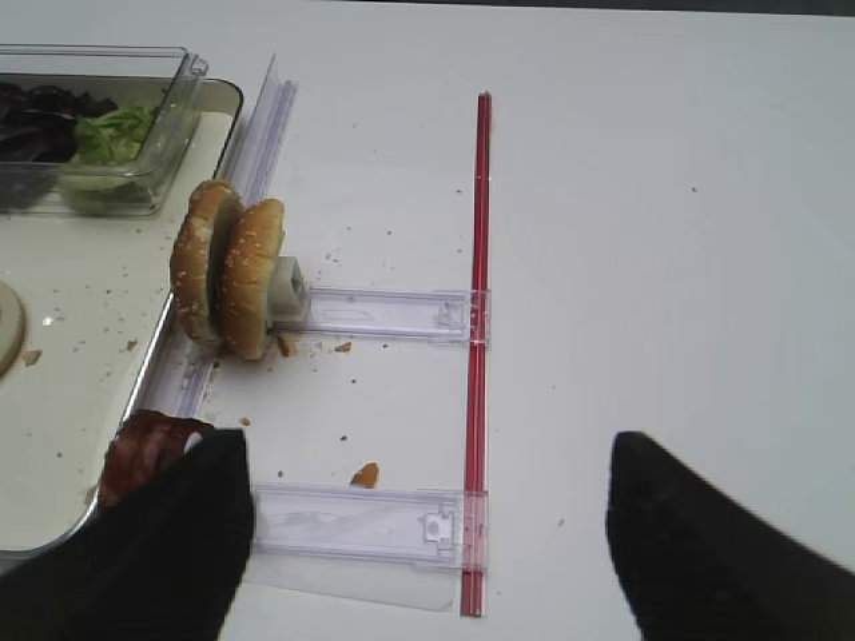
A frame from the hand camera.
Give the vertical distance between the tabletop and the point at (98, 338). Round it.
0 centimetres

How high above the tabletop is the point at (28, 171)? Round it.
3 centimetres

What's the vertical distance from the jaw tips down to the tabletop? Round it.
22 centimetres

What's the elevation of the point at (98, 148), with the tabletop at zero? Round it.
2 centimetres

